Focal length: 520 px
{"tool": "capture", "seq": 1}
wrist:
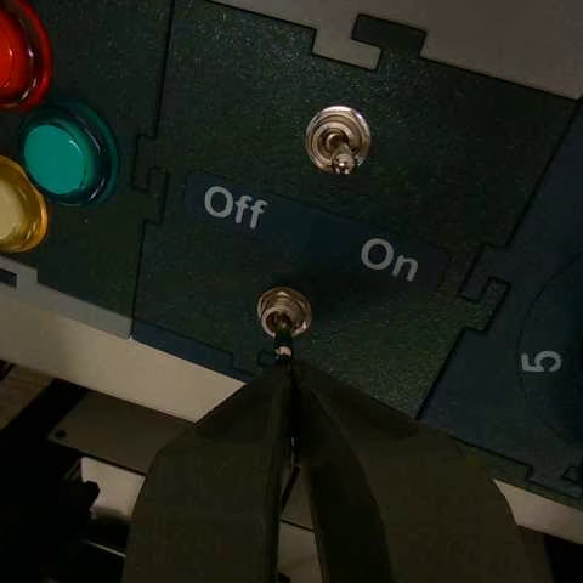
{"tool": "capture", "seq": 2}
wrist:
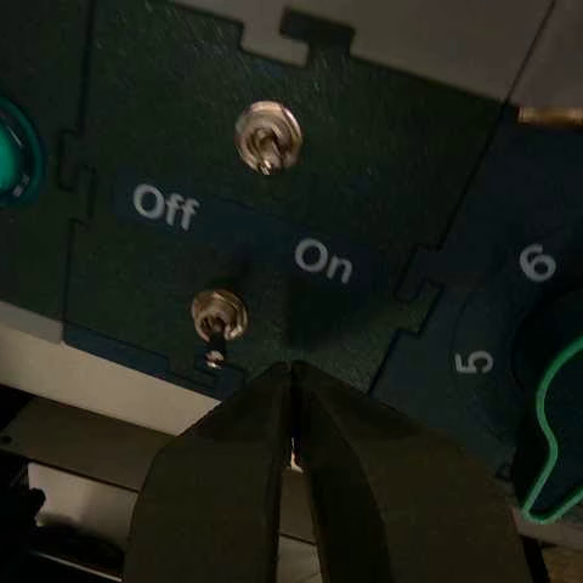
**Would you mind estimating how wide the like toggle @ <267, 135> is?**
About 1.6 cm across.

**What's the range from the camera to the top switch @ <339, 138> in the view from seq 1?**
Depth: 12.7 cm.

